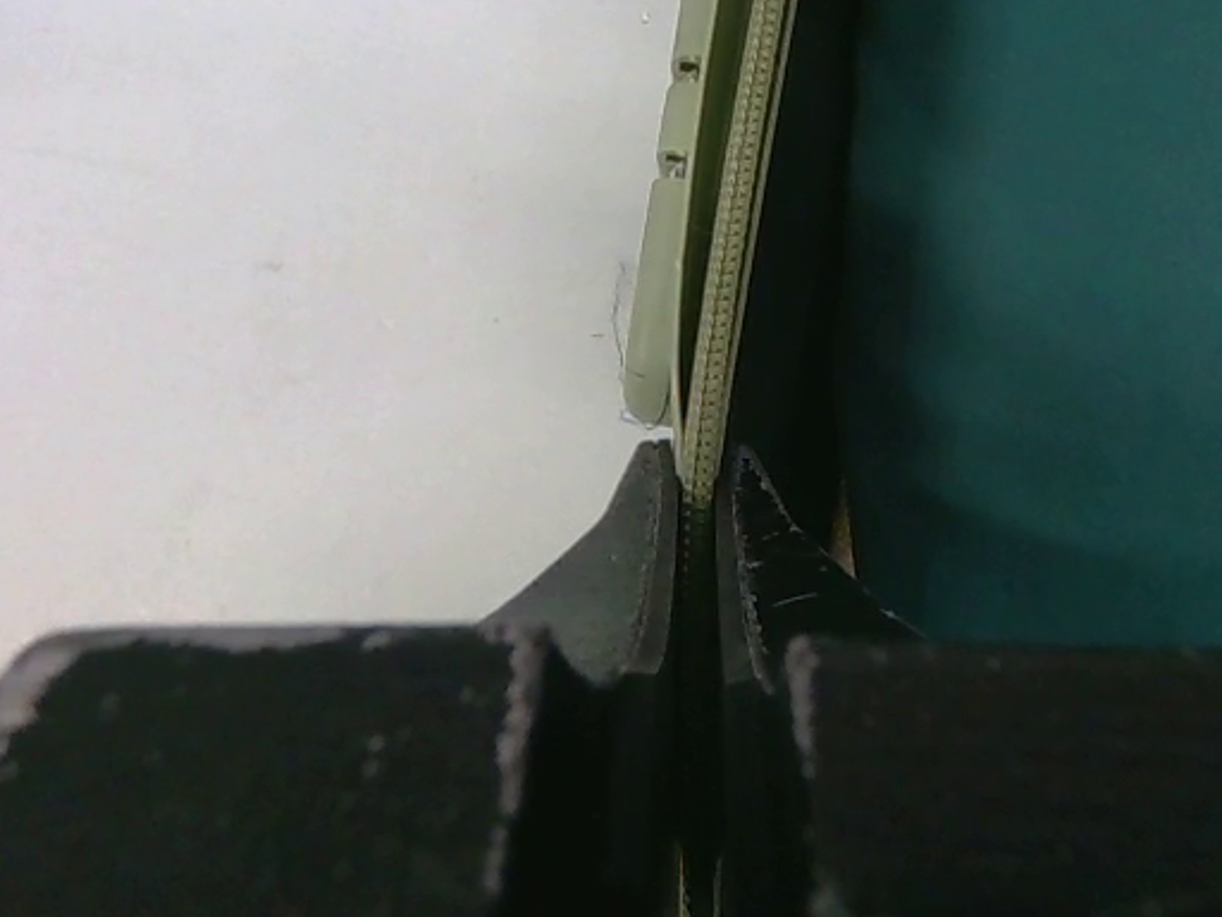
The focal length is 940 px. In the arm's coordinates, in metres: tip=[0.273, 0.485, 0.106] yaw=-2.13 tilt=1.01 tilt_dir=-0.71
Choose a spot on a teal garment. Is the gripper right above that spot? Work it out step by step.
Teal garment: pixel (1153, 278)
Spot straight below the gripper: (616, 452)
Gap right in the picture ≈ 0.079 m
Gap up in the picture ≈ 0.030 m
Picture right, in the arm's axes = (cos(yaw), sin(yaw)) = (cos(-2.13), sin(-2.13)) = (-0.531, -0.848)
Picture up, in the arm's axes = (-sin(yaw), cos(yaw)) = (0.848, -0.531)
Move = gap right · picture right + gap up · picture up = 0.079 · (-0.531, -0.848) + 0.030 · (0.848, -0.531) = (-0.017, -0.083) m
New position = tip + move = (0.273, 0.485) + (-0.017, -0.083) = (0.256, 0.402) m
Distance to move = √((-0.017)² + (-0.083)²) = 0.085 m
Lined up (within 0.02 m)? 0.085 ≥ 0.02, so no
